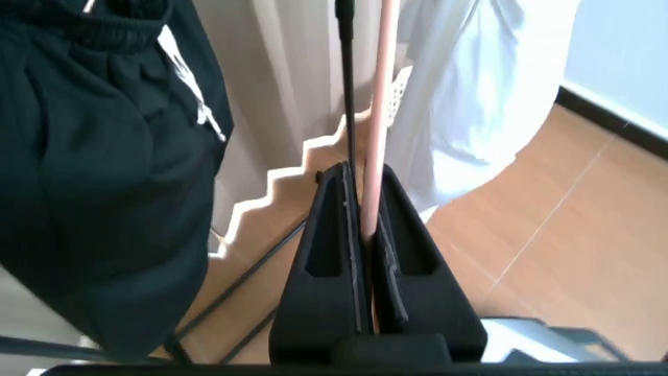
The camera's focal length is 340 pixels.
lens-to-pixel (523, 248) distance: 1150 millimetres
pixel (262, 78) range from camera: 974 millimetres
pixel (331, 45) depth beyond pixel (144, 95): 676 millimetres
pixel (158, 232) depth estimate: 386 millimetres
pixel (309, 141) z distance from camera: 1445 millimetres
